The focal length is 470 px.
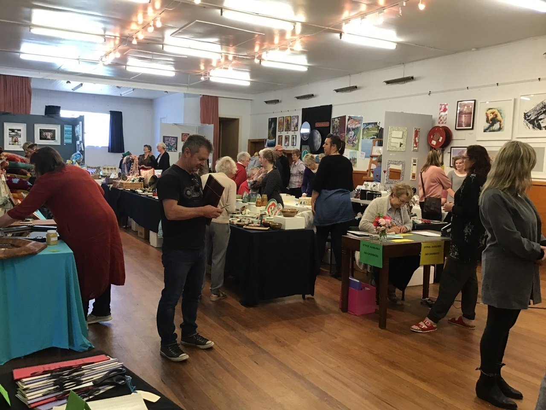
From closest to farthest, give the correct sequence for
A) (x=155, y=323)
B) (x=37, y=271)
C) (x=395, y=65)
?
(x=37, y=271) → (x=155, y=323) → (x=395, y=65)

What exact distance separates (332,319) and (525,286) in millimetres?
1903

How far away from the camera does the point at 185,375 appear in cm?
307

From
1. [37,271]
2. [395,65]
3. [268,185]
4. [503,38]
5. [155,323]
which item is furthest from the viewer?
[395,65]

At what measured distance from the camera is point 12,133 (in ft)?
33.5

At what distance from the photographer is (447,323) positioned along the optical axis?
13.9 feet

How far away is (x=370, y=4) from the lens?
590 cm

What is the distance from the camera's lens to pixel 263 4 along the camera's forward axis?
600 centimetres

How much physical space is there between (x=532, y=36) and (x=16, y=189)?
722cm

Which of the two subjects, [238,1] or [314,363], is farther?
[238,1]

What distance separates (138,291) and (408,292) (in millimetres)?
2912

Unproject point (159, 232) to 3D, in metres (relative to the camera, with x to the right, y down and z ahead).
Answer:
(-1.67, 0.41, 6.96)

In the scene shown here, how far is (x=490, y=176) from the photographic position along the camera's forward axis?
109 inches

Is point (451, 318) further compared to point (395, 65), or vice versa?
point (395, 65)

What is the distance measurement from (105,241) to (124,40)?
594 centimetres

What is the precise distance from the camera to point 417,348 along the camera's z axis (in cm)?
365

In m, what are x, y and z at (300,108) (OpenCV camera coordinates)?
(0.72, -2.53, 12.41)

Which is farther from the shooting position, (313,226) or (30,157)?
(313,226)

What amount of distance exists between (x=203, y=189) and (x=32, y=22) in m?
5.84

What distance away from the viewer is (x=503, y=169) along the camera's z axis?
2.71 m

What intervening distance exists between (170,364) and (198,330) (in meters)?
0.66

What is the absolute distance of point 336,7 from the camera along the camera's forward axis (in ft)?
19.8

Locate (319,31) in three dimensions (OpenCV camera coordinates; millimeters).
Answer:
(704, -2639, 7172)
